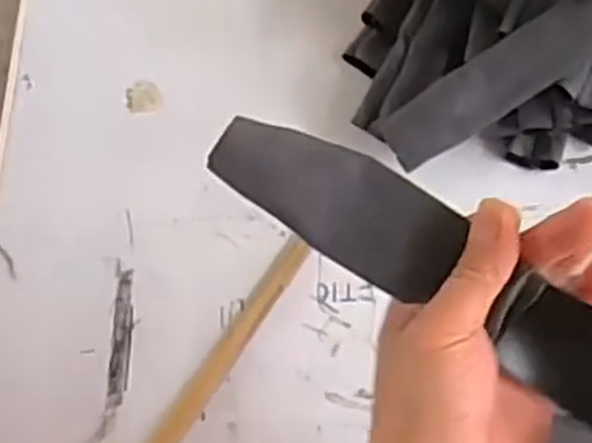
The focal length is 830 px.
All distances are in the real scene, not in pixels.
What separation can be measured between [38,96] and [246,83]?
0.14 m

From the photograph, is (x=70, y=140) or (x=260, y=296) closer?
(x=260, y=296)

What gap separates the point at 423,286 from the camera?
0.33 metres

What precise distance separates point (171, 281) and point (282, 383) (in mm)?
94

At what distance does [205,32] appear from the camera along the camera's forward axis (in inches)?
23.59

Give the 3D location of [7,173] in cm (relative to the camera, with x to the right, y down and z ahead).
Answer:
(-18.3, -3.1, 55.5)

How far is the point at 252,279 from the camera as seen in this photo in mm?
512

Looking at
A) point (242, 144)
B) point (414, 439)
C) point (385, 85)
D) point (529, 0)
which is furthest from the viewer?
point (385, 85)

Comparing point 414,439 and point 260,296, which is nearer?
point 414,439

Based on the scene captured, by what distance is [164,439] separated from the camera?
48.2 centimetres

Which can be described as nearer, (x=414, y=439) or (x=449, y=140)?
(x=414, y=439)

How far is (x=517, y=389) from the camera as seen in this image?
0.32 metres

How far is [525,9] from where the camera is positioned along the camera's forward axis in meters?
0.48

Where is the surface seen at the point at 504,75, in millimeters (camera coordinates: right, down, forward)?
(125, -88, 486)

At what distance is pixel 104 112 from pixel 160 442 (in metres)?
0.22

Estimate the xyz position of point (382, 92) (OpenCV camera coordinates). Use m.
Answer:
(0.056, -0.084, 0.533)

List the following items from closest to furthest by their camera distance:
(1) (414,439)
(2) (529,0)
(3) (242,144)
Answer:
1. (1) (414,439)
2. (3) (242,144)
3. (2) (529,0)

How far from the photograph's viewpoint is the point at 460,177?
1.775 ft

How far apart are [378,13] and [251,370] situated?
250mm

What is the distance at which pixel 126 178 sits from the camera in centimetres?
54.9

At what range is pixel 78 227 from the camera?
53.5 centimetres

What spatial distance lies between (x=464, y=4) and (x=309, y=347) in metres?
0.24

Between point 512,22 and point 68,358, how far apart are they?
0.33 m
